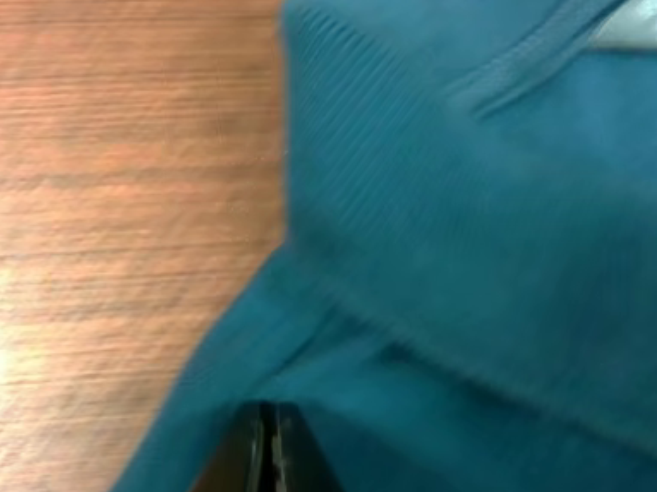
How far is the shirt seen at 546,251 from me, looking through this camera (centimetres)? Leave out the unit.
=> 11.4
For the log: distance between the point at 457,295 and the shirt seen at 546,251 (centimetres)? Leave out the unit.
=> 2.0
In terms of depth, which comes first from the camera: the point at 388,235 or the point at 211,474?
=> point at 211,474
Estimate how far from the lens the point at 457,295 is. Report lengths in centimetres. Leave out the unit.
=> 11.0
